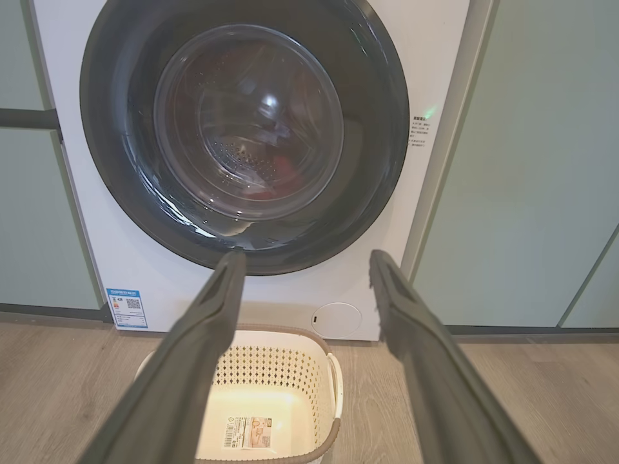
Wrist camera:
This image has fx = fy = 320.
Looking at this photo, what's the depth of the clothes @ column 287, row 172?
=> I'd say 21.5 in.
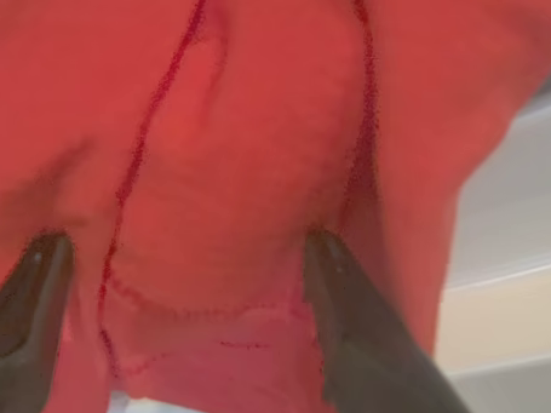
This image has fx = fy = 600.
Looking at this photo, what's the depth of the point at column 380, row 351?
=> I'd say 3.2 in.
